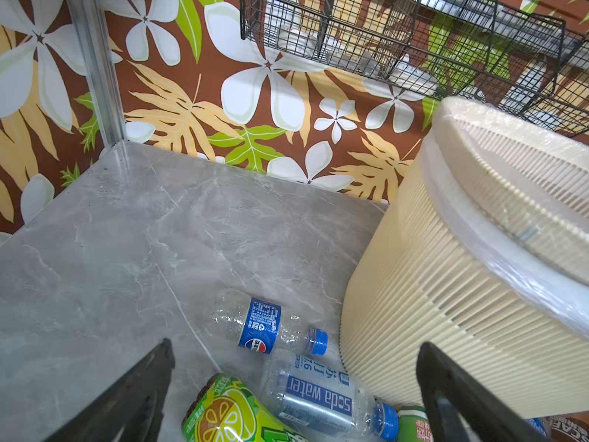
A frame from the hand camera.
- Estimate, in the real 3D scene, the distance from point (x=428, y=219) to point (x=29, y=128).
- approximately 57.4 centimeters
- What's the z-distance of point (x=529, y=155) from the camera?
- approximately 30.8 centimeters
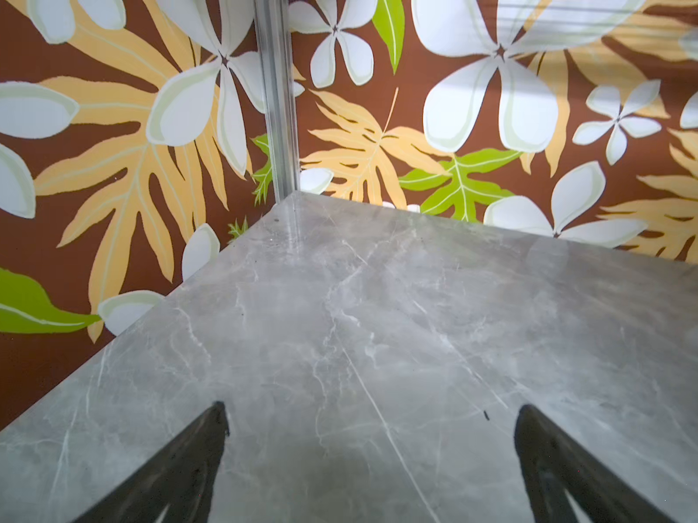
- Estimate, in the real 3D scene, the distance from point (x=265, y=168) to point (x=581, y=140).
- approximately 48.6 centimeters
- What's the z-distance of point (x=195, y=107) from the camera?
- approximately 35.8 centimeters
